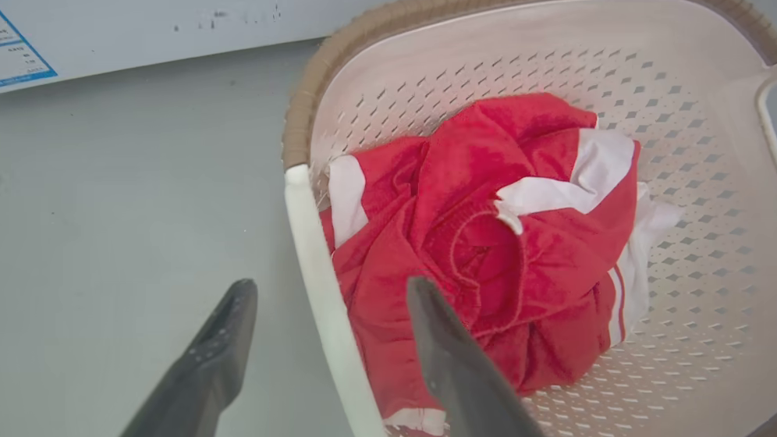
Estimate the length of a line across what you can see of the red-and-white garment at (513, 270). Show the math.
Real span: about 20.4 cm
Edges: (453, 116), (558, 384)
Apparent span = sqrt((558 - 453)^2 + (384 - 116)^2) = 288 px
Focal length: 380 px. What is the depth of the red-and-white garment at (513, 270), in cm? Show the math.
Distance = focal length * real span / apparent span = 380 * 20.4 / 288 = 26.9 cm
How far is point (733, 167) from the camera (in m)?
0.26
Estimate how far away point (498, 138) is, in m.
0.26
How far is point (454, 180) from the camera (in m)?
0.25
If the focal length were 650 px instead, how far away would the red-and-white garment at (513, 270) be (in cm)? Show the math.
Distance = focal length * real span / apparent span = 650 * 20.4 / 288 = 46.0 cm
